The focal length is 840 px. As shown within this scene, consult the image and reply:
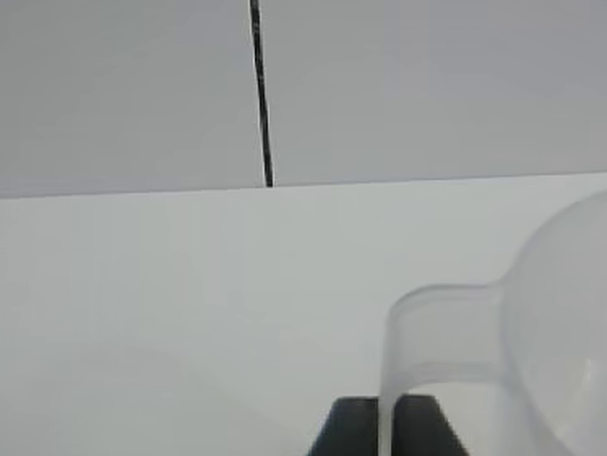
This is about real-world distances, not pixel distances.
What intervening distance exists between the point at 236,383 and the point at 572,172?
0.236m

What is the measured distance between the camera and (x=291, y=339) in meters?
0.363

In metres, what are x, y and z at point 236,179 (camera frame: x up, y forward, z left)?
(0.025, 0.457, 0.036)

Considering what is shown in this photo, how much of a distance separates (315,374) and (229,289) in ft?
0.225

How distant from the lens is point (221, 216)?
1.442 feet

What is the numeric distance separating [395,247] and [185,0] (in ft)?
0.489

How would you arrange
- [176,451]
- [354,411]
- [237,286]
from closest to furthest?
[354,411]
[176,451]
[237,286]

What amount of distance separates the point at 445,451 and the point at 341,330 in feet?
0.879

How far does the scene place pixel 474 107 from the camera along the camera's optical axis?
1.426ft

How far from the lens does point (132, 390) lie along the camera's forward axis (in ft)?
1.135

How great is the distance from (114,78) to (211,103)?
46 millimetres

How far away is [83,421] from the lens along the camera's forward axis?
13.21 inches

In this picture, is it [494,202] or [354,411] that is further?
[494,202]

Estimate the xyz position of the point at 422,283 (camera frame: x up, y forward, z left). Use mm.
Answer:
(-26, 391, -55)

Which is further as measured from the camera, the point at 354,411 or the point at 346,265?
the point at 346,265

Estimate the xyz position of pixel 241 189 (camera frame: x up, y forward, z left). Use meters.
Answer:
(0.020, 0.460, 0.033)

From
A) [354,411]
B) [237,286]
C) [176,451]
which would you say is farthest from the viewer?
[237,286]

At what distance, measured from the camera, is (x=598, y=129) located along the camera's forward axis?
44.8cm

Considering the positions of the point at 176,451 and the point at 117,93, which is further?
the point at 117,93

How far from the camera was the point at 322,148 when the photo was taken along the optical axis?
446 millimetres

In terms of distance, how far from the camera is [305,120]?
0.434m

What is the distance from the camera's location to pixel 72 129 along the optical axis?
43.4 cm
